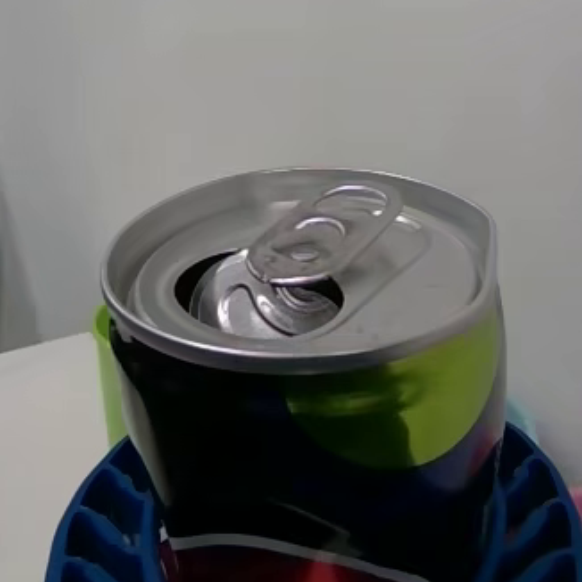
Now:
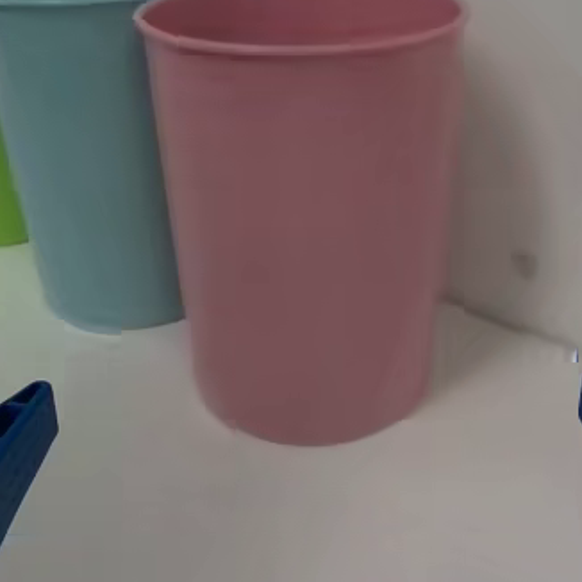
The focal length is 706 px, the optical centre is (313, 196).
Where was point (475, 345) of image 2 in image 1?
out of view
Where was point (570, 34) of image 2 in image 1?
out of view
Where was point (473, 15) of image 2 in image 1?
out of view
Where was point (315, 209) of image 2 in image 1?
out of view
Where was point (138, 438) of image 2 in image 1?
out of view
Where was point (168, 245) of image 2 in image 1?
out of view
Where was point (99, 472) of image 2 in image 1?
out of view
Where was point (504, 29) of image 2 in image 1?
out of view
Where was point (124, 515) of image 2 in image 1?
out of view
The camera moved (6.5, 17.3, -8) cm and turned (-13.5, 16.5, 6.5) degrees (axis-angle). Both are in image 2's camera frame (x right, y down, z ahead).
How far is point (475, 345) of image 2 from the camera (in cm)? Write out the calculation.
Same point in image 1: out of view, so can't triangulate
Depth ≈ 45.8 cm
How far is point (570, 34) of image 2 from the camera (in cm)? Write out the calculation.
Same point in image 1: out of view, so can't triangulate
Depth ≈ 38.6 cm
